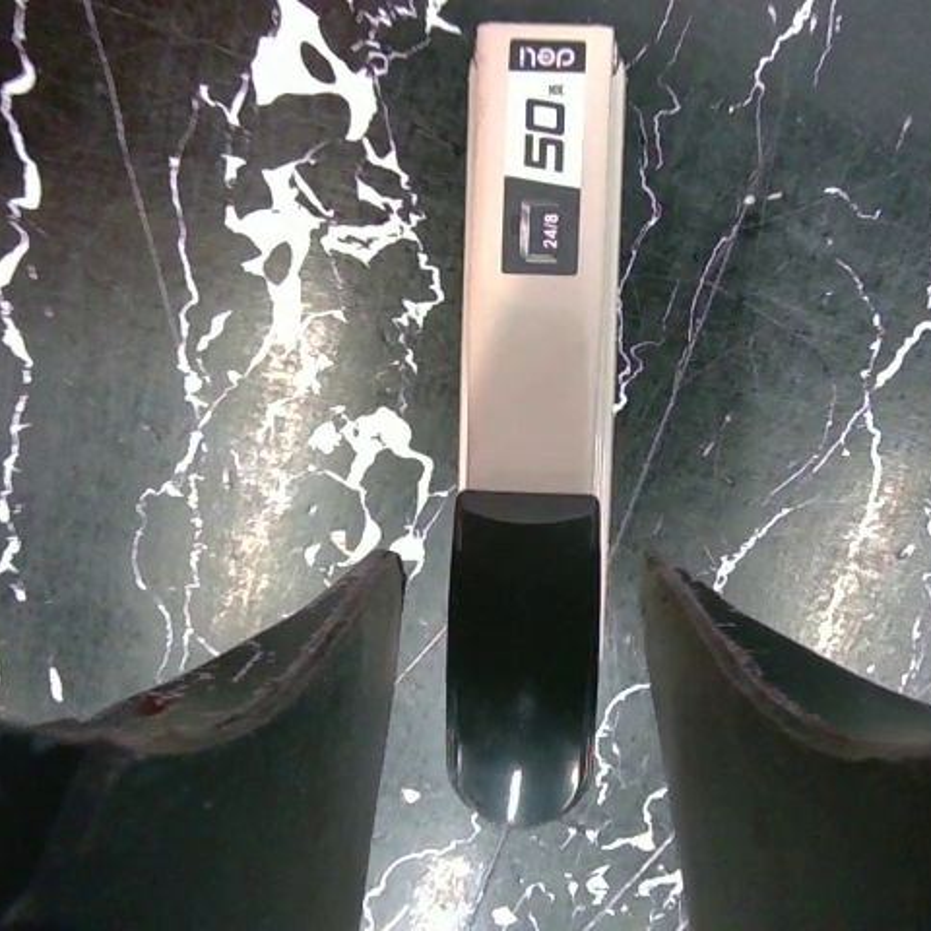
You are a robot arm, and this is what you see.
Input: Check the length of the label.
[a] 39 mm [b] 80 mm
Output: [a] 39 mm
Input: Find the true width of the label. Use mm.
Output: 13 mm
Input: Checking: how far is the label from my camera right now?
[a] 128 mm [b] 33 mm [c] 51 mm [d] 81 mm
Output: [a] 128 mm
